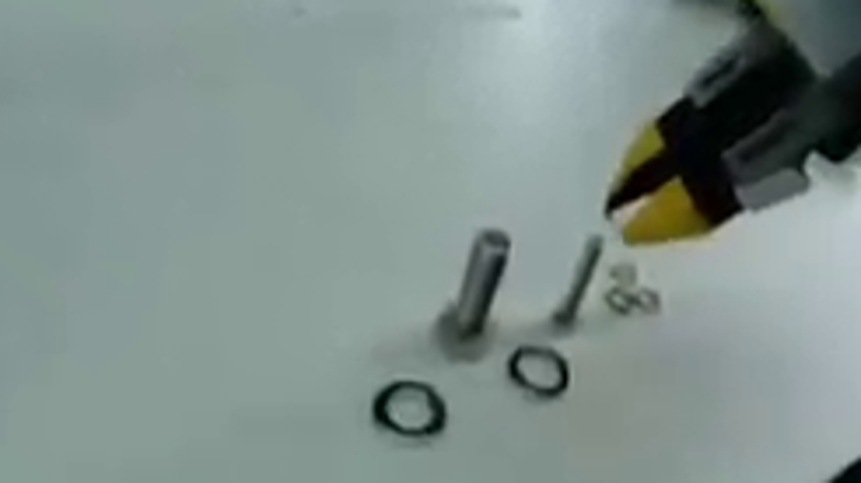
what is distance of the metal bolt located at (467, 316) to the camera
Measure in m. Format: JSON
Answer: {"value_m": 0.369}
